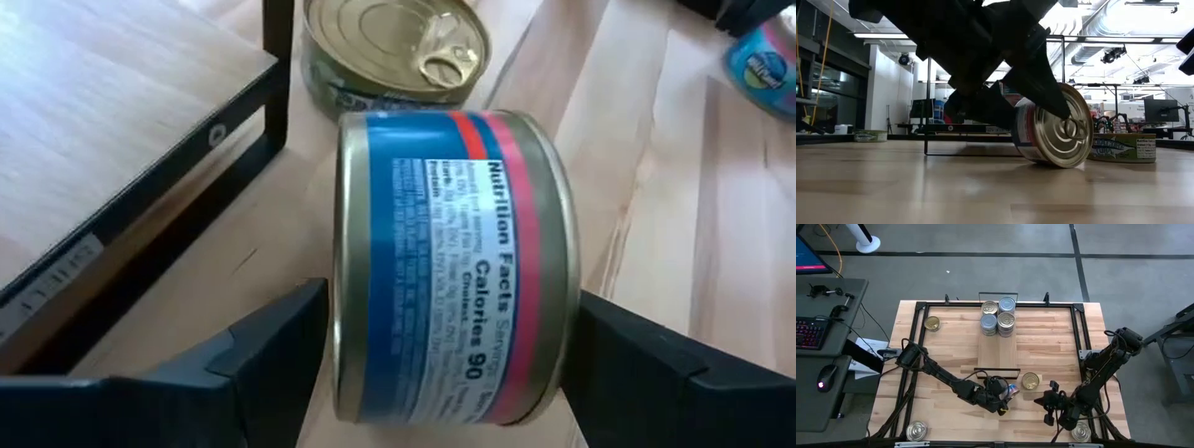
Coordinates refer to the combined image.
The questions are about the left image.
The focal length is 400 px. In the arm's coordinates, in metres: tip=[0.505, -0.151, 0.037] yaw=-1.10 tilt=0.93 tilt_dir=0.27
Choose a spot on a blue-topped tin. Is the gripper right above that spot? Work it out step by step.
Blue-topped tin: pixel (765, 56)
Going straight down, the gripper lands at: (437, 297)
Gap right in the picture: about 0.257 m
Gap up in the picture: about 0.209 m
Picture right, in the arm's axes = (cos(yaw), sin(yaw)) = (cos(-1.10), sin(-1.10)) = (0.454, -0.891)
Picture up, in the arm's axes = (-sin(yaw), cos(yaw)) = (0.891, 0.454)
Move = gap right * picture right + gap up * picture up = 0.257 * (0.454, -0.891) + 0.209 * (0.891, 0.454) = (0.303, -0.134) m
New position = tip + move = (0.505, -0.151) + (0.303, -0.134) = (0.808, -0.285) m
Distance to move = sqrt(0.303^2 + (-0.134)^2) = 0.331 m
Lined up (within 0.02 m)? 0.331 >= 0.02, so no
